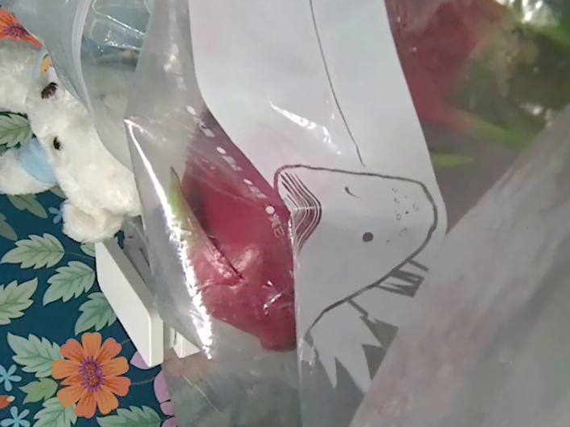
Along the camera's viewing axis, point (92, 290) is 79.6 centimetres out.
The estimated distance from point (8, 219) to point (280, 30) is 72.9 centimetres.
For point (274, 31) versus point (179, 31), closer to the camera is point (274, 31).
Depth-wise, of point (8, 219) and point (197, 279), the nearer is point (197, 279).
From where the picture was taken, point (280, 30) is about 15.6 centimetres away.
From the lens, point (408, 154) is about 15.5 centimetres away.
